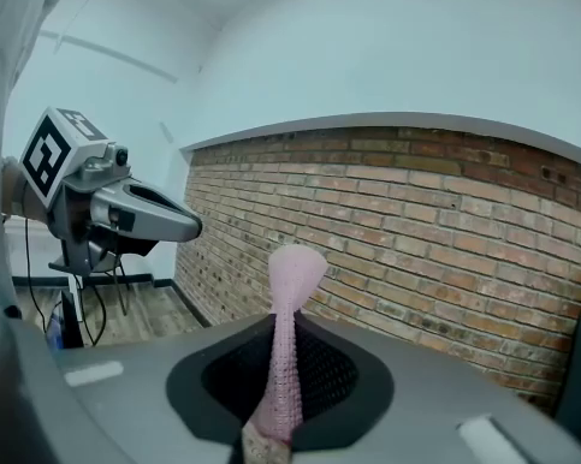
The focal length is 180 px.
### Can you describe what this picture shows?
A close-up view from a gripper with a pink, textured, soft-looking item at its front, in a room with a brick wall and another grey gripper device on the left.

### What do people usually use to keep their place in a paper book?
A bookmark

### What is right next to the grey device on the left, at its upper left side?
A white cube with black square markers

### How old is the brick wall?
The photo doesn't show the wall's age, so I can't tell.

### For the point at column 224, row 119 and the point at column 294, row 268, which is farther from the camera?
The point at column 224, row 119.

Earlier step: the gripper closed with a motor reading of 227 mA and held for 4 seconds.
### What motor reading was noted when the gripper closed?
227 mA

